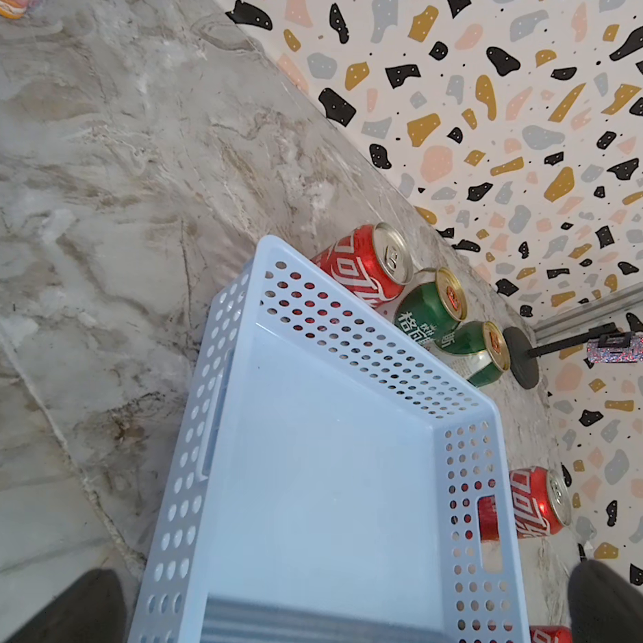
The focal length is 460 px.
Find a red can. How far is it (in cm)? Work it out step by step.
Pixel: (368, 262)
Opposite edges: (343, 237), (405, 284)
Size in pixels = √((405 − 343)² + (284 − 237)²) = 78 px
Real size ≈ 6.0 cm
Distance from the camera = focal length × real size ÷ size in pixels = 460 × 6.0 ÷ 78 = 35.4 cm
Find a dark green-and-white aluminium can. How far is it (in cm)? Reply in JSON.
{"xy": [473, 350], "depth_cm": 45.7}
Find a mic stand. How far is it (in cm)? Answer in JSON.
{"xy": [524, 353], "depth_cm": 82.6}
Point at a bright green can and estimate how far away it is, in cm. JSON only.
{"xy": [432, 311], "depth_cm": 41.6}
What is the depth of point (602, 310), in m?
0.936
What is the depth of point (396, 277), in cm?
36.5
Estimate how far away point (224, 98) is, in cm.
45.5
